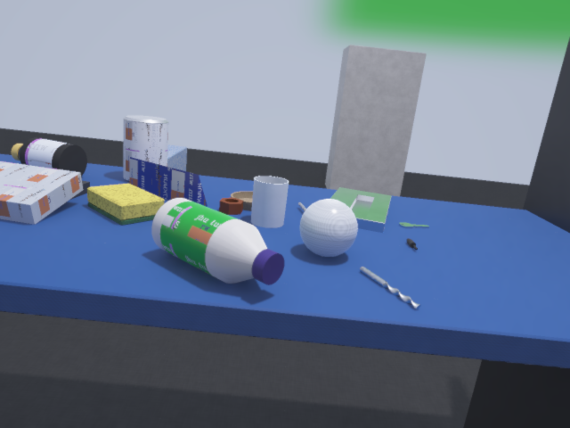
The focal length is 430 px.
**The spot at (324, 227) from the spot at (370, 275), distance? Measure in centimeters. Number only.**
7.0

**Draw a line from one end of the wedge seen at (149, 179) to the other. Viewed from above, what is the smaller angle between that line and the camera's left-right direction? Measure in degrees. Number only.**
32

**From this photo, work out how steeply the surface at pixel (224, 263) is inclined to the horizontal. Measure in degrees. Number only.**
88

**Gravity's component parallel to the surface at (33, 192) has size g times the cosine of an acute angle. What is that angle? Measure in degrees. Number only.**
78

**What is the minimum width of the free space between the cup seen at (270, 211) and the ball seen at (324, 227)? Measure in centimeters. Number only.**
6.8

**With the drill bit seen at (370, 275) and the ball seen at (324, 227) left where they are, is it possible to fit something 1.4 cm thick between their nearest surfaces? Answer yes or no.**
yes

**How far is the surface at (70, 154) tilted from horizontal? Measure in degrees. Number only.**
90

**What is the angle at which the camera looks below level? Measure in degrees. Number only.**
16

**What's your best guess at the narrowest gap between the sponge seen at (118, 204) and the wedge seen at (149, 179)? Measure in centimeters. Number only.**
4.9

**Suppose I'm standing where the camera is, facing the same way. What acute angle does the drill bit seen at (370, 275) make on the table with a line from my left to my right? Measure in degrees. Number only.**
62

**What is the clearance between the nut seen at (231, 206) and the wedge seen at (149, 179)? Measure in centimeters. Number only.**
2.2

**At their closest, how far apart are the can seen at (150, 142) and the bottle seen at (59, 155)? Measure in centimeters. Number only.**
5.8

